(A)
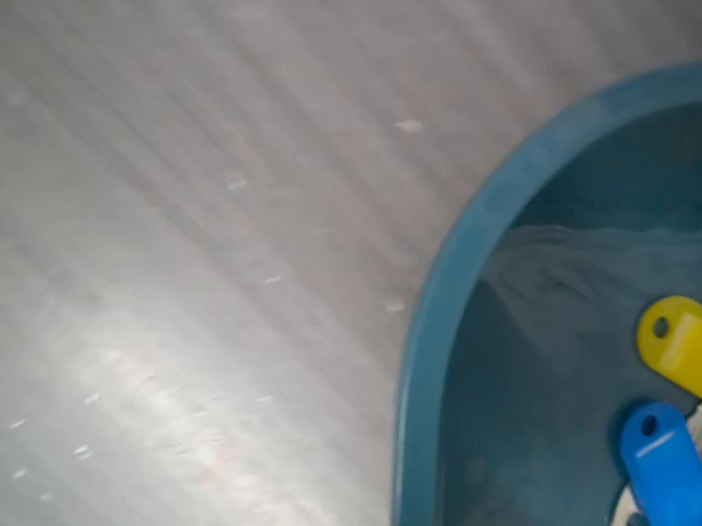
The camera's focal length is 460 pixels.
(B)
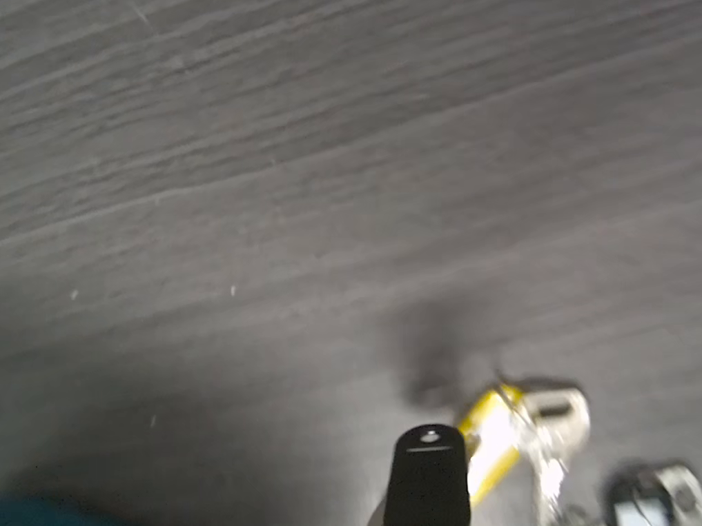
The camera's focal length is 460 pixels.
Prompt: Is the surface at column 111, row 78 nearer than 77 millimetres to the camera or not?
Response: No.

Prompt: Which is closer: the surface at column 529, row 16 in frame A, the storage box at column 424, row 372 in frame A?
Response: Comparing how far the surface at column 529, row 16 in frame A and the storage box at column 424, row 372 in frame A are from the camera, the nearer is the storage box at column 424, row 372 in frame A.

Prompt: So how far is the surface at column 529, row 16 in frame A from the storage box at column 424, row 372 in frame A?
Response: As the crow flies, the surface at column 529, row 16 in frame A to the storage box at column 424, row 372 in frame A is 124 millimetres.

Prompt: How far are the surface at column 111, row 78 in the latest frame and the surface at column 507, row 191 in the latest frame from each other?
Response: The direct distance between the surface at column 111, row 78 in the latest frame and the surface at column 507, row 191 in the latest frame works out to 122 millimetres.

